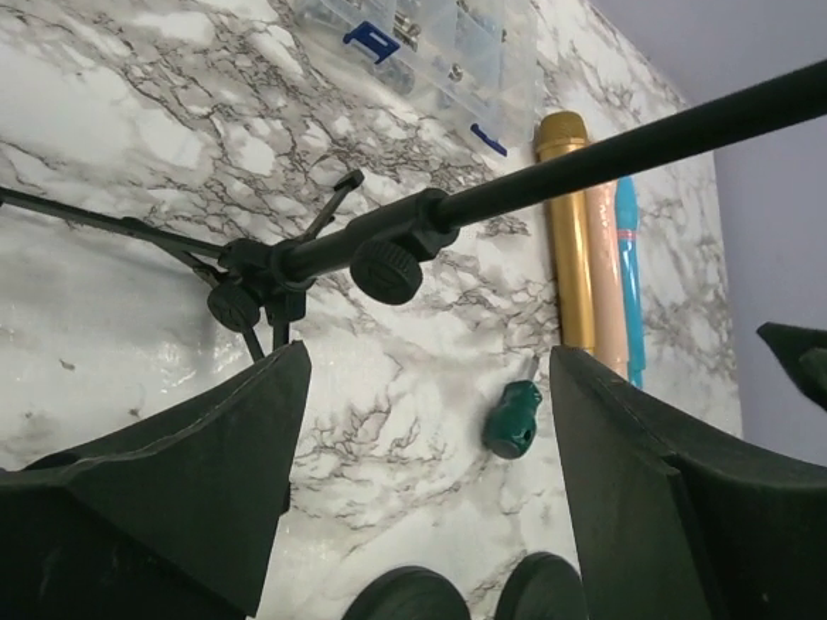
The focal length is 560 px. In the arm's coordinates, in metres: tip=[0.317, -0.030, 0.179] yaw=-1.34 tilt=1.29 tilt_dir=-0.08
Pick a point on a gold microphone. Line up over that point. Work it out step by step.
Gold microphone: pixel (561, 135)
Spot straight below the gripper: (186, 397)
Offset right in the picture ≈ 0.275 m
Offset up in the picture ≈ 0.244 m
Picture right, in the arm's axes = (cos(yaw), sin(yaw)) = (cos(-1.34), sin(-1.34)) = (0.229, -0.973)
Picture up, in the arm's axes = (-sin(yaw), cos(yaw)) = (0.973, 0.229)
Move = offset right · picture right + offset up · picture up = 0.275 · (0.229, -0.973) + 0.244 · (0.973, 0.229) = (0.300, -0.212) m
New position = tip + move = (0.317, -0.030) + (0.300, -0.212) = (0.617, -0.242) m
Length of the move = √(0.300² + (-0.212)²) = 0.367 m
Lined up to begin with (within 0.02 m)? 0.367 ≥ 0.02, so no
